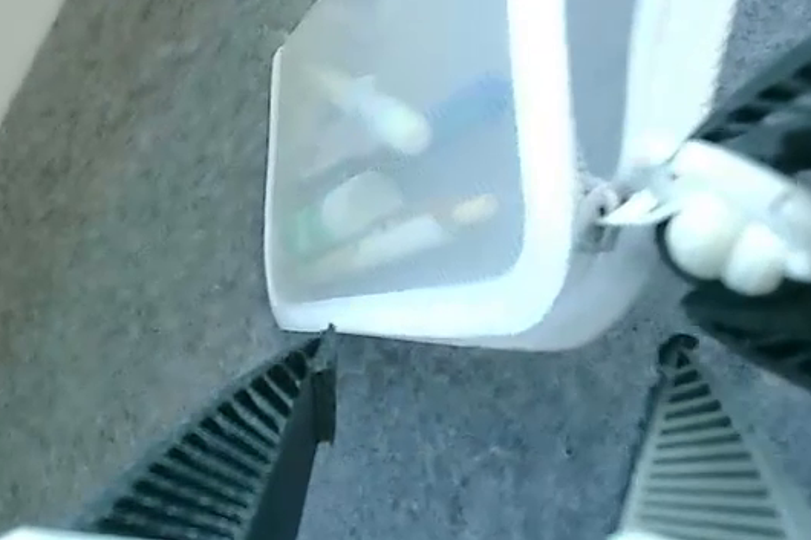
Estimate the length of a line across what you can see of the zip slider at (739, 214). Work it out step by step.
Physical size: about 1.8 cm
Endpoints: (702, 279), (766, 168)
Size in pixels = sqrt((766 - 702)^2 + (279 - 168)^2) = 128 px
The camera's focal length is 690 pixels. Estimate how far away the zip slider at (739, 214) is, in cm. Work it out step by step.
Distance from the camera = focal length * physical size / size in pixels = 690 * 1.8 / 128 = 9.7 cm
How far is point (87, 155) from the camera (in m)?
0.392
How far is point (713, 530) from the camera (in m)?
0.081
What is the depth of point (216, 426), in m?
0.101
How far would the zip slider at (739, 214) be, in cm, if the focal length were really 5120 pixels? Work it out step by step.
Distance from the camera = focal length * physical size / size in pixels = 5120 * 1.8 / 128 = 72.0 cm
